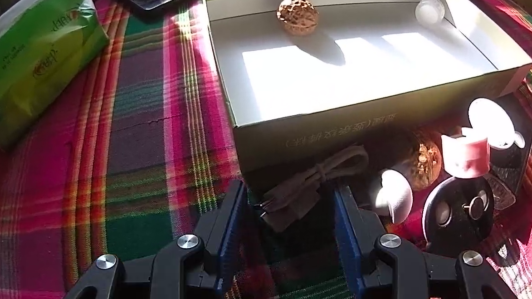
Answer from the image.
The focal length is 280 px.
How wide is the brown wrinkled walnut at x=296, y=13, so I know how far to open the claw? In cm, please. Around 3.2 cm across.
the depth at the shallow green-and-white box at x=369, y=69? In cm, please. 18.8 cm.
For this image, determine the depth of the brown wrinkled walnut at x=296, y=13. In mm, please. 190 mm.
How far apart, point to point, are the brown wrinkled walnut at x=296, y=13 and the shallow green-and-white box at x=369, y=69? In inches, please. Approximately 2.6 in.
